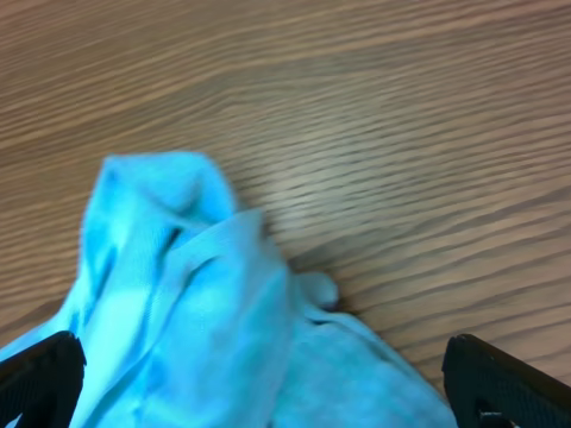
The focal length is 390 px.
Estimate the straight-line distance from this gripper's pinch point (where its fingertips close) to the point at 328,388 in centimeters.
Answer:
10.5

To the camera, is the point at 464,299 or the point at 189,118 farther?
the point at 189,118

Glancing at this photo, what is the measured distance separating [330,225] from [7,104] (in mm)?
206

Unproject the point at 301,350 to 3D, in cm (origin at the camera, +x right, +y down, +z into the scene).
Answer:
(0.8, 6.6, 18.7)

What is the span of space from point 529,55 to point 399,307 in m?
0.142

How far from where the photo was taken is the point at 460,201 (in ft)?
0.635

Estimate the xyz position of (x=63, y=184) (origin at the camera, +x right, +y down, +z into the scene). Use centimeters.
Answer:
(-12.7, -1.7, 21.4)

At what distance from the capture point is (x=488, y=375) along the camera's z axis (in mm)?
80

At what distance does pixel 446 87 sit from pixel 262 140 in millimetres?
98

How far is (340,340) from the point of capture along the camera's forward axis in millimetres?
185

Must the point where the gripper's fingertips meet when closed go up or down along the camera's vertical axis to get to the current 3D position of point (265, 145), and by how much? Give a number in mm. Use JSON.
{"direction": "up", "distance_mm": 71}

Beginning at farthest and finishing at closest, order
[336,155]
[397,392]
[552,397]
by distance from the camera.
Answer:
1. [336,155]
2. [397,392]
3. [552,397]

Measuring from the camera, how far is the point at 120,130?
8.42 inches

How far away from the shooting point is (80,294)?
19.0cm

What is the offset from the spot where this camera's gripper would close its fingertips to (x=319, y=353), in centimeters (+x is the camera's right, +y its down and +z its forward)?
(2.2, 3.2, 9.1)

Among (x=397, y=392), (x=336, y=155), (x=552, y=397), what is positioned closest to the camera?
(x=552, y=397)

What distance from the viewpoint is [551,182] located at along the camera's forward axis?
191 millimetres

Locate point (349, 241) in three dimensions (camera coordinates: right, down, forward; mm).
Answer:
(32, 14, 196)

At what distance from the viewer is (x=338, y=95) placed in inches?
8.06

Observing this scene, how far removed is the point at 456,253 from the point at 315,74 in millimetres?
116

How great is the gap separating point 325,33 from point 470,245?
0.435 ft

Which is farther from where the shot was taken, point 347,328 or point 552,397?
point 347,328

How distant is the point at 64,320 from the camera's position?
19.4 centimetres

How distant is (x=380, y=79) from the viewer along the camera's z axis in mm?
204

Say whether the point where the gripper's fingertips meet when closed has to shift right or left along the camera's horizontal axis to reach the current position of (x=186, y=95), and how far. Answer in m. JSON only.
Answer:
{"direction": "left", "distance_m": 0.050}

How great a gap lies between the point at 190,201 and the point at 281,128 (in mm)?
62

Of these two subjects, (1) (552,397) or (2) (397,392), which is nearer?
(1) (552,397)
